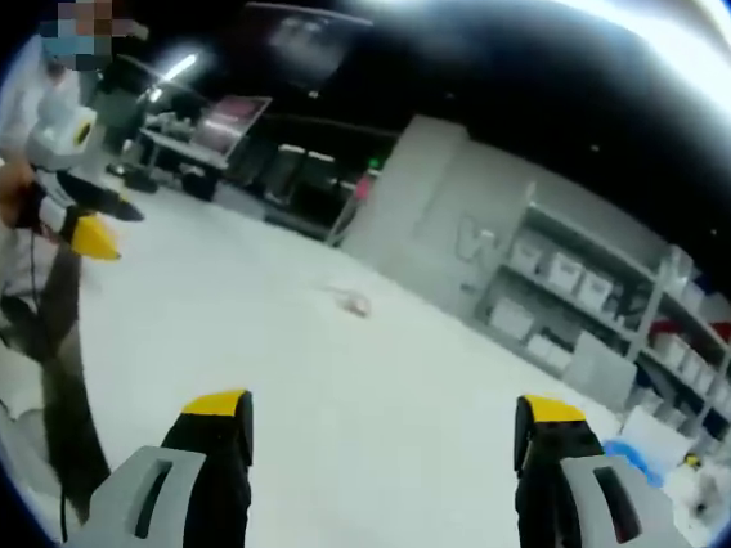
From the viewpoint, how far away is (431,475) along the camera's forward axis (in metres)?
0.16

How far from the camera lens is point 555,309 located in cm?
222.4

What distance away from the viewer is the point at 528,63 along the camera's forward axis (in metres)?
1.44

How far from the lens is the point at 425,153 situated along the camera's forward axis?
282.5 centimetres

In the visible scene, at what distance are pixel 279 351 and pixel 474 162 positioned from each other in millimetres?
3154

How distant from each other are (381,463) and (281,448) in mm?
70

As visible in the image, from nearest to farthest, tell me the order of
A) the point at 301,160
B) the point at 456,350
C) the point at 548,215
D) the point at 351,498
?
the point at 351,498 < the point at 456,350 < the point at 548,215 < the point at 301,160

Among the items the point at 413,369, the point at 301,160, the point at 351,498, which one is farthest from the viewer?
the point at 301,160

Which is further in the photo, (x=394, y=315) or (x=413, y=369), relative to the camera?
(x=394, y=315)

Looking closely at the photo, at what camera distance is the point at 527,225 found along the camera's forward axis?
7.759 feet

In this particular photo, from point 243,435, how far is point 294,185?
3.94 meters

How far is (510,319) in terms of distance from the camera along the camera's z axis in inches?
83.86

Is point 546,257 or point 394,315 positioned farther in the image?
point 546,257

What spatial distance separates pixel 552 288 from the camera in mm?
1758

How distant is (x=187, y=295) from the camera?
0.23 m

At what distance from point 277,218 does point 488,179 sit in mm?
2260

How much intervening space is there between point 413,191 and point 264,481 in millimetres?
2961

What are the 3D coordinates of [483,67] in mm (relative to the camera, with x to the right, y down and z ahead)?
(1057, -1894, 1796)

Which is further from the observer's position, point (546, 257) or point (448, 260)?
point (448, 260)

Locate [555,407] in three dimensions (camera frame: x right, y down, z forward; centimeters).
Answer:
(7.4, 5.3, 7.9)

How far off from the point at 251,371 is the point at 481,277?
2742 millimetres

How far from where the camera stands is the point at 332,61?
2.059 feet

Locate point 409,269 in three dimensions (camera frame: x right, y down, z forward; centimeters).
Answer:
(47.7, -4.8, 291.9)
